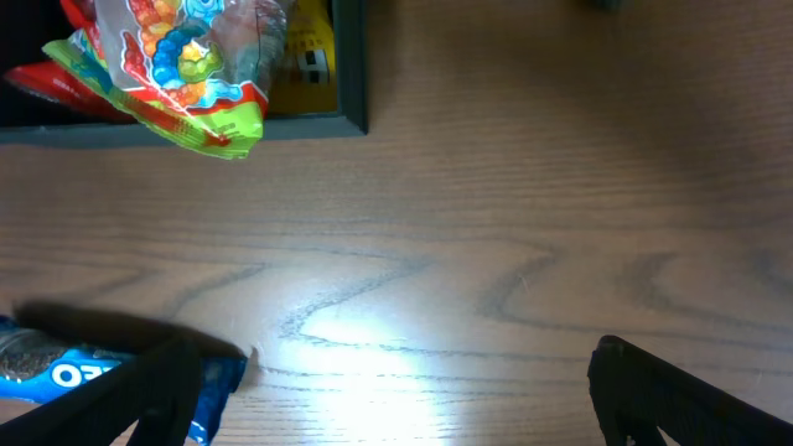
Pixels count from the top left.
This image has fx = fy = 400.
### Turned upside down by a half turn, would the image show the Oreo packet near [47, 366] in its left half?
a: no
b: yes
a: no

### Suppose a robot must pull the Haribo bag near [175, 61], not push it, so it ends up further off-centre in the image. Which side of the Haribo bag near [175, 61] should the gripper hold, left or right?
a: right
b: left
b: left

